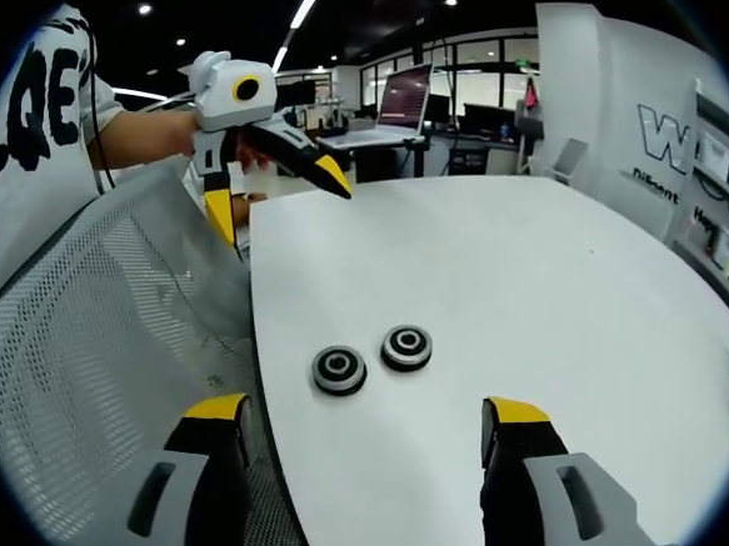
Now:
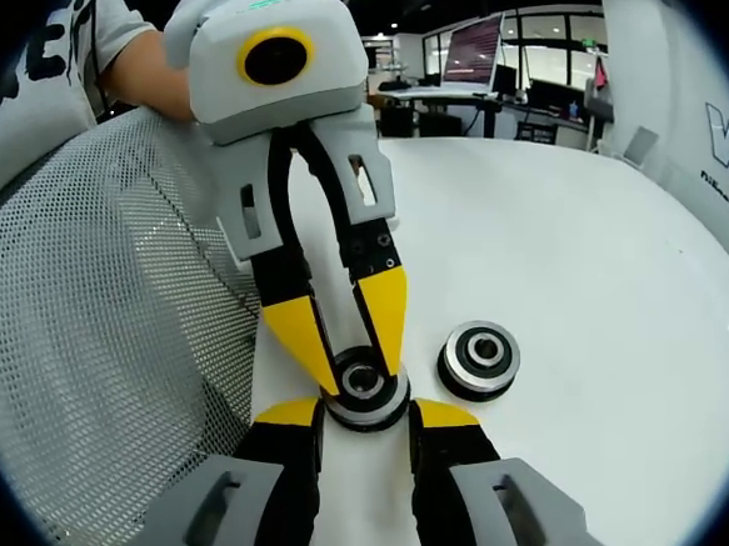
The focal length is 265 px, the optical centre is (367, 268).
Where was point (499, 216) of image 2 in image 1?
[420, 250]
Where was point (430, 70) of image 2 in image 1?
[367, 101]
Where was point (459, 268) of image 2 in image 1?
[390, 292]
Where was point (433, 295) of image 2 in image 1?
[373, 312]
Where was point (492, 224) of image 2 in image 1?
[414, 257]
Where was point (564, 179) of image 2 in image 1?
[482, 208]
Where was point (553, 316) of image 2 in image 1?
[460, 317]
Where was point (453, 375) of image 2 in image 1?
[390, 356]
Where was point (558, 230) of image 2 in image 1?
[469, 255]
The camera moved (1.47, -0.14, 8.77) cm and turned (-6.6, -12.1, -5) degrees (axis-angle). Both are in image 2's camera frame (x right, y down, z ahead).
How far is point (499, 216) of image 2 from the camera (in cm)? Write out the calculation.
In image 1: (420, 250)
Lens distortion: too large to triangulate
Estimated depth ≈ 25.2 cm
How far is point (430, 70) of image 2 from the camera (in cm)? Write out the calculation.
In image 1: (367, 101)
Lens distortion: too large to triangulate
Estimated depth ≈ 359.2 cm
